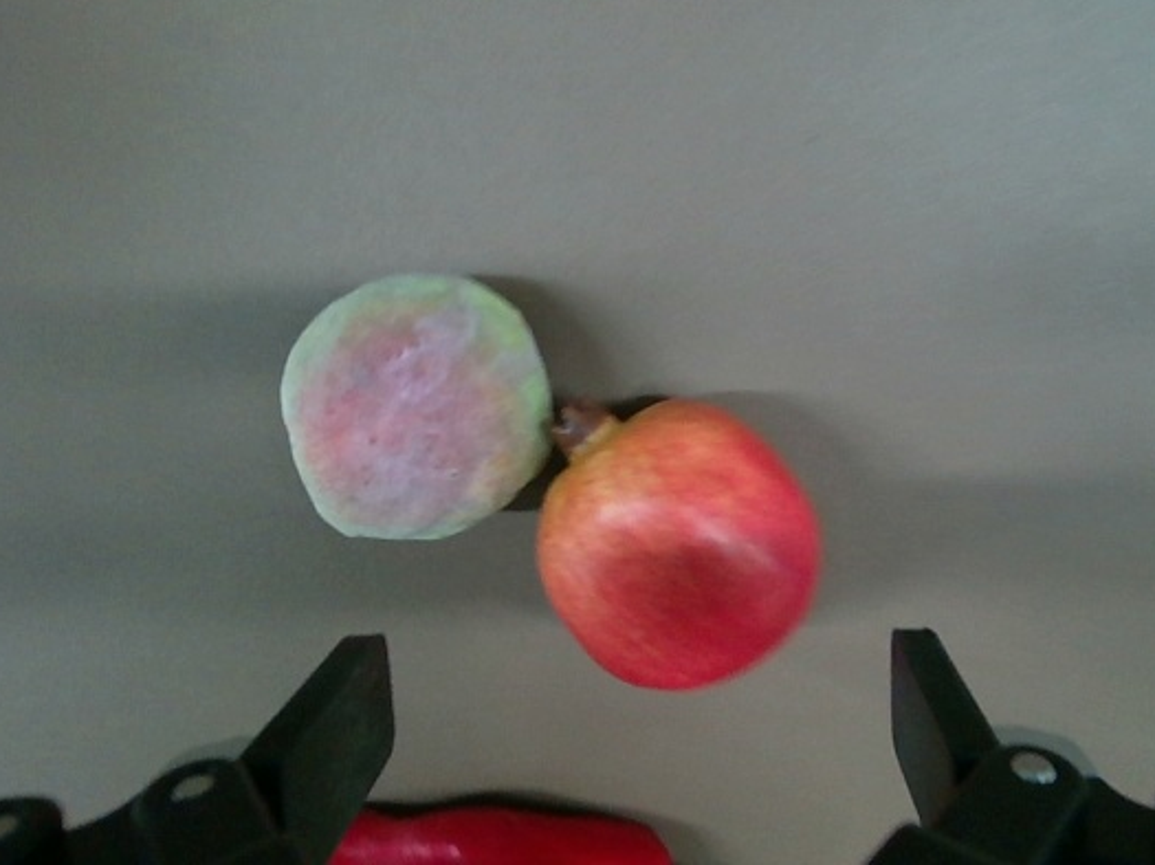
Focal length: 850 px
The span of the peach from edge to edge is 7.1 centimeters.
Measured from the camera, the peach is 21.8 centimeters away.
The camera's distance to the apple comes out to 21.9 centimeters.
